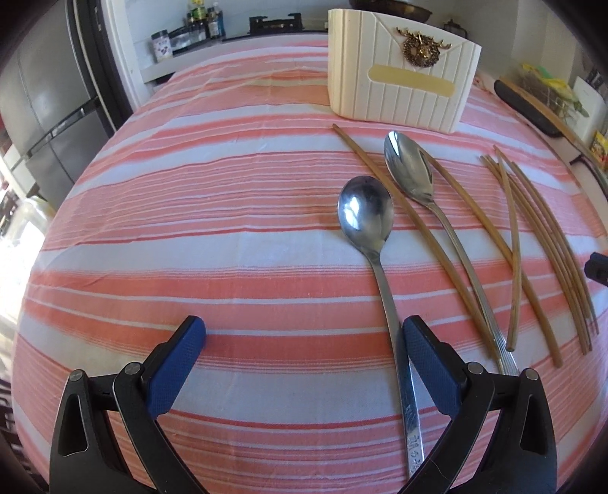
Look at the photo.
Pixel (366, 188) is 0.9 inches above the table.
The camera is 4.5 inches above the table.
